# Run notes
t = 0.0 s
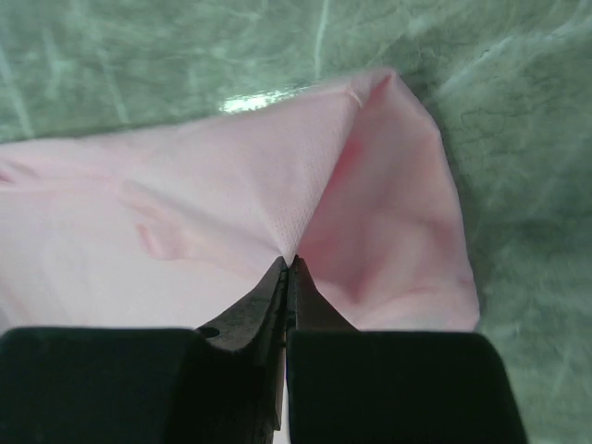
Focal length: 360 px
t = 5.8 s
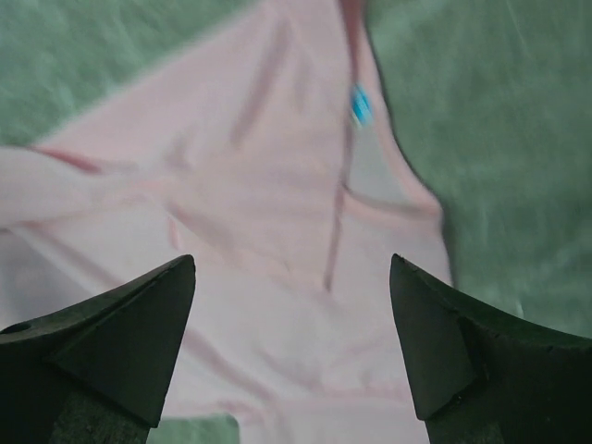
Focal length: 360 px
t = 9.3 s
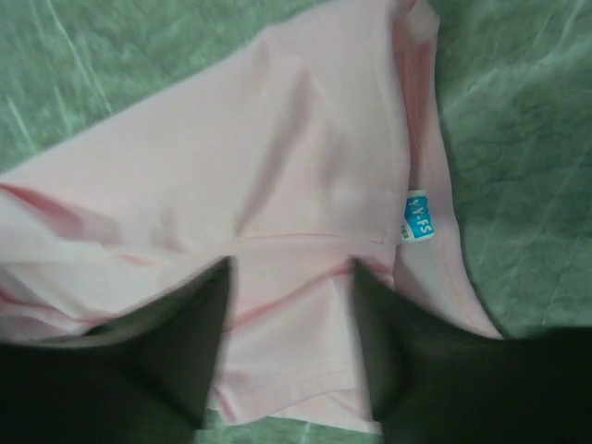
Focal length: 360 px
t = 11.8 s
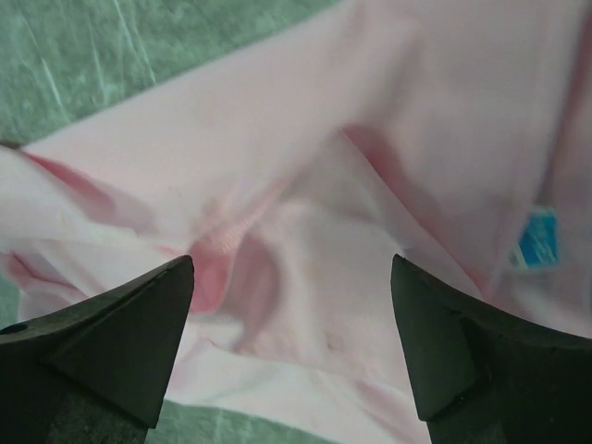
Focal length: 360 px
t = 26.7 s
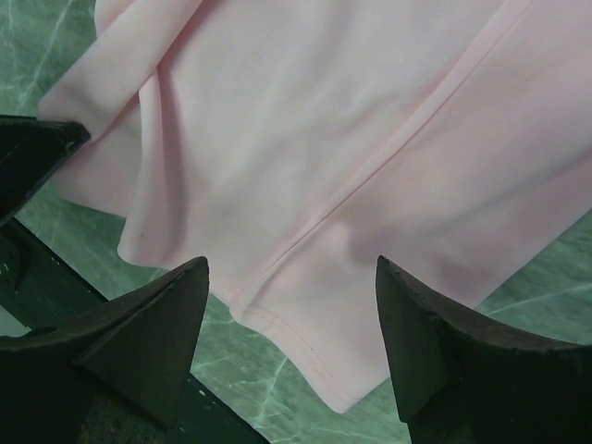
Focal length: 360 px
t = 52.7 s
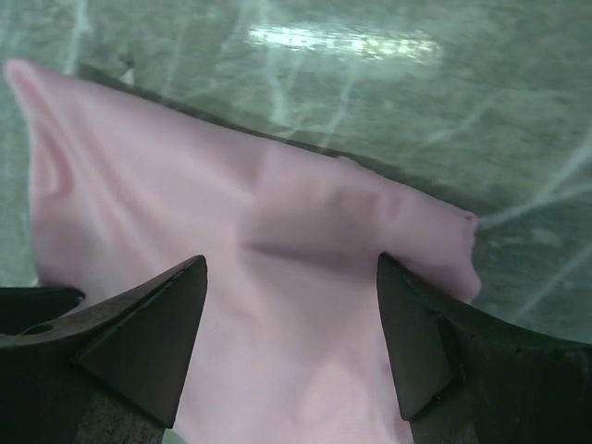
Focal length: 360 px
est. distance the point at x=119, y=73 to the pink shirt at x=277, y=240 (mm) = 127
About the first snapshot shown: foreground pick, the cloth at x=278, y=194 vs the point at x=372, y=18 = point at x=372, y=18
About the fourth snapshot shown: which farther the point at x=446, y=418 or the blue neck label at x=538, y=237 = blue neck label at x=538, y=237
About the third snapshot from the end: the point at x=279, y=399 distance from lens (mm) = 252
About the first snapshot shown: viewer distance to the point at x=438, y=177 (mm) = 164
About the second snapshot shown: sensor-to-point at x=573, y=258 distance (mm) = 221
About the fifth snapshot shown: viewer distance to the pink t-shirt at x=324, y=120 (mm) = 187
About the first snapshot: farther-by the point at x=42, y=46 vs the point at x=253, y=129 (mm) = 46
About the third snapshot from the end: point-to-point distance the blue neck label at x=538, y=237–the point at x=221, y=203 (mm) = 158
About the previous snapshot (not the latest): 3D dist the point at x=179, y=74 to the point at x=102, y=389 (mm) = 186
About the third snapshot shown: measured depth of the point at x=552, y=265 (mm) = 155
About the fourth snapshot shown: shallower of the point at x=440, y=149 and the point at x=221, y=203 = point at x=440, y=149
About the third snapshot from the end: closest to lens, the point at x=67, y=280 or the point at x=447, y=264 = point at x=447, y=264
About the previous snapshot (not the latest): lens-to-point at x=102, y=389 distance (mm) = 71
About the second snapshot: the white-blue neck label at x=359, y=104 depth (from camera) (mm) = 262
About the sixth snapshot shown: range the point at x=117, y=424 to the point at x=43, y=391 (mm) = 29
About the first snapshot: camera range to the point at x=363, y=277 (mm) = 200
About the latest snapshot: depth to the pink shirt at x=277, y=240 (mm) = 158
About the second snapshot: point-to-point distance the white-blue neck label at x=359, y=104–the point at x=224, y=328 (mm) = 228
